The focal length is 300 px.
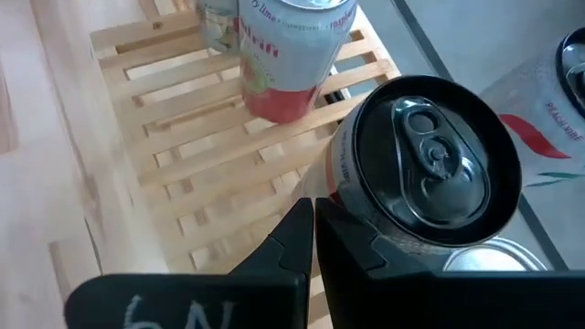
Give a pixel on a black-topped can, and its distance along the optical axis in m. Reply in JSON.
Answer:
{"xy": [430, 156], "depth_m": 0.095}

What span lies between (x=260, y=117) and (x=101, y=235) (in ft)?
0.874

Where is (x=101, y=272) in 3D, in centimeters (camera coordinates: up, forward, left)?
(-13.0, 34.4, 22.1)

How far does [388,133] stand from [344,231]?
0.134 ft

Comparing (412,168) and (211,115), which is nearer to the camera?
(412,168)

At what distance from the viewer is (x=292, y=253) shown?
6.5 centimetres

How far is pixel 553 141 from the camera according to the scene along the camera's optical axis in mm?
115

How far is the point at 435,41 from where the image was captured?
165.1cm

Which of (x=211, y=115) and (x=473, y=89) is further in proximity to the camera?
(x=473, y=89)

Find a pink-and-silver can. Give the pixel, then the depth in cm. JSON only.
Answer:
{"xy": [287, 55], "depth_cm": 16.1}

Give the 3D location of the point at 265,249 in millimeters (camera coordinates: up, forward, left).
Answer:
(-20, 67, 6)

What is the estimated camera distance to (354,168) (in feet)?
0.310

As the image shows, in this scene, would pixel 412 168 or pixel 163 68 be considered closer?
pixel 412 168

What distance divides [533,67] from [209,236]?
8.18 inches

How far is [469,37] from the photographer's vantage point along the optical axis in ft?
5.589

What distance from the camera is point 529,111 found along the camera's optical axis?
0.388 feet

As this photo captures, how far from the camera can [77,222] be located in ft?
1.166

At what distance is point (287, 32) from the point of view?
148 millimetres

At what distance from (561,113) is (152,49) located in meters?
0.275
